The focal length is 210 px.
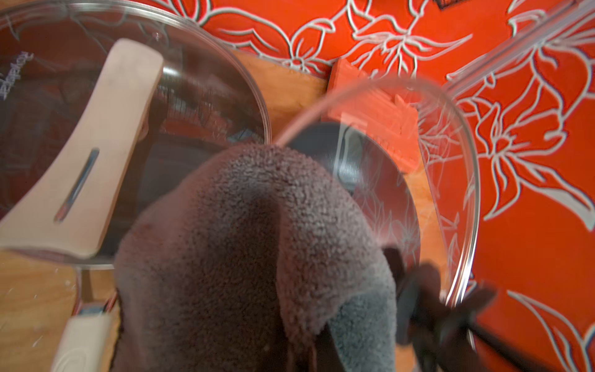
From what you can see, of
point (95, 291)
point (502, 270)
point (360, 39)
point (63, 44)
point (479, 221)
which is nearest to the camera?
point (95, 291)

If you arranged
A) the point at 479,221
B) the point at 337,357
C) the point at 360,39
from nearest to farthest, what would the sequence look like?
the point at 337,357, the point at 360,39, the point at 479,221

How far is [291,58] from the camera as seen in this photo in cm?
49.6

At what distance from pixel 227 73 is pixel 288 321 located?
1.095 feet

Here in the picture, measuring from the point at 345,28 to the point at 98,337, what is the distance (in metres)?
0.567

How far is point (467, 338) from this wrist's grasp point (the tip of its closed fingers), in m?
0.128

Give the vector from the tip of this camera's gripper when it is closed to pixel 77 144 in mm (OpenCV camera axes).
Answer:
(-177, -77, 69)

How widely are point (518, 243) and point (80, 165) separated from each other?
2.519 feet

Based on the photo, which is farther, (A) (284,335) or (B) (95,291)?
(B) (95,291)

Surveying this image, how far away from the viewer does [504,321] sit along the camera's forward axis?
50.0 cm

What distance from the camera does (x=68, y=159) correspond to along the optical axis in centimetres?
16.0

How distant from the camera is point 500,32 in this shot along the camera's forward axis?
47.3 cm

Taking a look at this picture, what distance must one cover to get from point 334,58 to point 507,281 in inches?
25.76

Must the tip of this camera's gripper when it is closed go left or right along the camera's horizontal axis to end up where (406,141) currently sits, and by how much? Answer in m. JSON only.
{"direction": "right", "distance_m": 0.259}

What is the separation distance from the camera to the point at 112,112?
6.98 inches

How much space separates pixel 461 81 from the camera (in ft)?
1.931

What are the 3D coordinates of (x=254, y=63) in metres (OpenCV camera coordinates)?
(-0.102, -0.239, 0.456)

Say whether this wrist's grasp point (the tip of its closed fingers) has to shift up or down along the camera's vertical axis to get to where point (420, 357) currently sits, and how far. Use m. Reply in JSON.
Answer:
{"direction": "down", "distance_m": 0.064}

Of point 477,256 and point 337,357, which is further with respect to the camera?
point 477,256

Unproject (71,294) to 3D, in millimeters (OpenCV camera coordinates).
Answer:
(-262, 122, 237)

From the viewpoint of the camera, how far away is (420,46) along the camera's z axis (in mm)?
495

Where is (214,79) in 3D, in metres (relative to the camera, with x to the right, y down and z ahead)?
(-0.133, -0.145, 0.320)

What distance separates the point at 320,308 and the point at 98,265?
226mm

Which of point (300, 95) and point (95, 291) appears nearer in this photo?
point (95, 291)

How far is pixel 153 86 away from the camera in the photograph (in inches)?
7.65

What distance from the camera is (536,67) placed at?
47.2 cm

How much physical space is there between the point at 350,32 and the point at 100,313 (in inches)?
22.20
